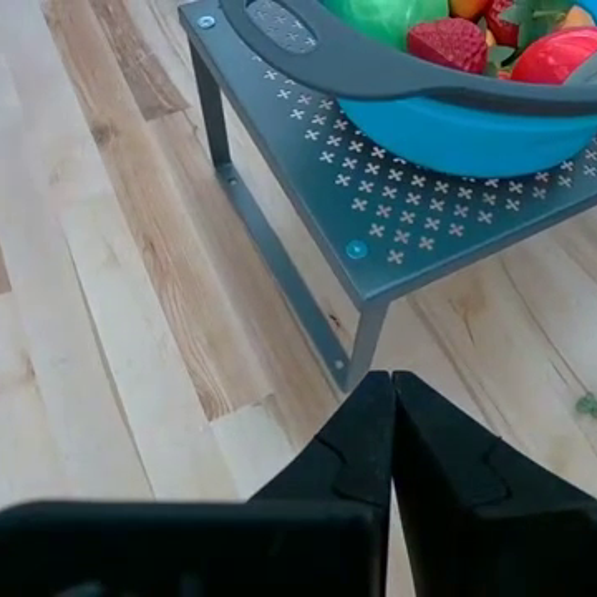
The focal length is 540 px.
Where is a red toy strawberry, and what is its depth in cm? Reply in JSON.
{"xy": [445, 42], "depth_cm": 22.7}
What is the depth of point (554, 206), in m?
0.253
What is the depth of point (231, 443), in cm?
32.7
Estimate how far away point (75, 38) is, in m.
0.492
